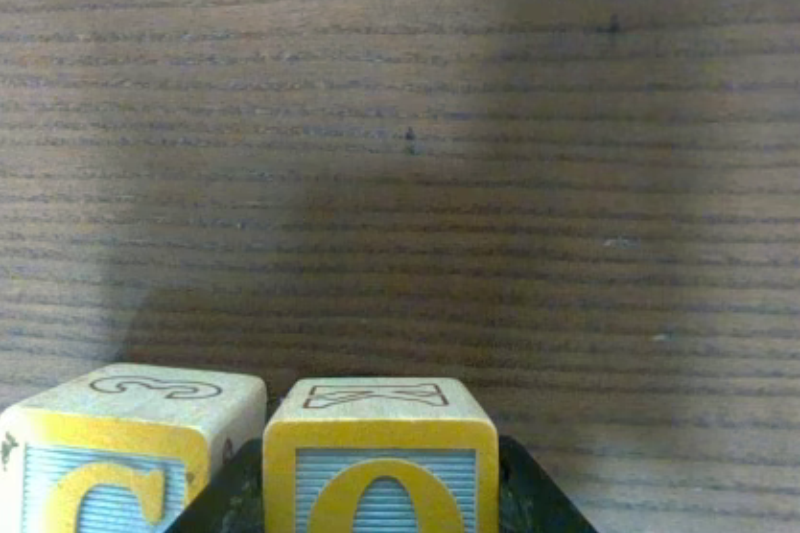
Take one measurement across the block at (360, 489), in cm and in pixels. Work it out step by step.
Physical size ~ 2.9 cm
Opposite edges: (263, 489), (497, 489)
Size in pixels = 497 - 263 = 234 px
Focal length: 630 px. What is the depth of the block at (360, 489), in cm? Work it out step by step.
Depth = focal length * physical size / size in pixels = 630 * 2.9 / 234 = 7.8 cm
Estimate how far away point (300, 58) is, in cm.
10.8
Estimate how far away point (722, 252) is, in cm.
10.3
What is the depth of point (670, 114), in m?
0.103
